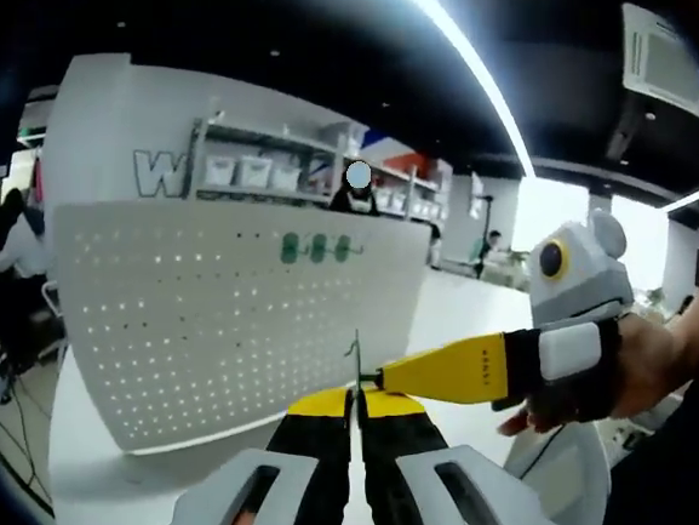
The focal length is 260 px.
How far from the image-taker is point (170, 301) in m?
0.248

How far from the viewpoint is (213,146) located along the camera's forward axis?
7.130 ft

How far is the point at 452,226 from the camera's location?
5.134 metres

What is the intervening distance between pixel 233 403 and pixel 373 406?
1.167 ft

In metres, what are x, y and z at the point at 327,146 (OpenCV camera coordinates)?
(-0.232, -1.233, 2.537)

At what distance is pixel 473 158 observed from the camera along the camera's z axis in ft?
14.474

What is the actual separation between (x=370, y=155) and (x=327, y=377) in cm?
392.2

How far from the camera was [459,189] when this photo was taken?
5120mm

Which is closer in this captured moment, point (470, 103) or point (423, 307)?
point (423, 307)

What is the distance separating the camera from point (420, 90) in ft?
8.707

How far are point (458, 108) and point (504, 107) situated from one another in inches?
35.78

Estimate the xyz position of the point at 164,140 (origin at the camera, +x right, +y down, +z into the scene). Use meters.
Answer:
(-1.847, -1.228, 1.862)

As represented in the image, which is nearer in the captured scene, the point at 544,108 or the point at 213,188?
the point at 213,188

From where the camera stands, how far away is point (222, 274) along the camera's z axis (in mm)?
292

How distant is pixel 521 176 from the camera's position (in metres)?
4.500

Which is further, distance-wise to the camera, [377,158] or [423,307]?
[377,158]

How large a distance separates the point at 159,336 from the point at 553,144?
485.6cm

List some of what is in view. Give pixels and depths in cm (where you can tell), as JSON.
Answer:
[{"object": "white table", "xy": [129, 479]}, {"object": "person", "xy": [27, 252]}, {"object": "thin metal hook", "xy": [355, 355]}, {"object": "white pegboard", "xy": [225, 321], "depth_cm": 30.7}]
